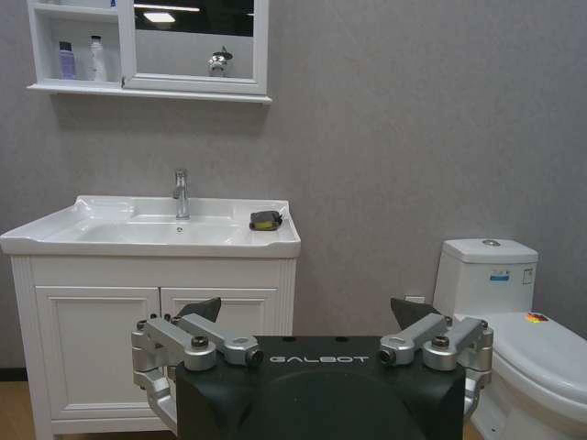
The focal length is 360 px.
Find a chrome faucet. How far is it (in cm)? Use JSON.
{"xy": [180, 192], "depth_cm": 131.5}
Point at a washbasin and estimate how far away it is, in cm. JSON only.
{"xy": [101, 225], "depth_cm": 123.4}
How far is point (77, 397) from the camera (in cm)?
107.0
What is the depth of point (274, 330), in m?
1.07
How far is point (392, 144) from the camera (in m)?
1.43
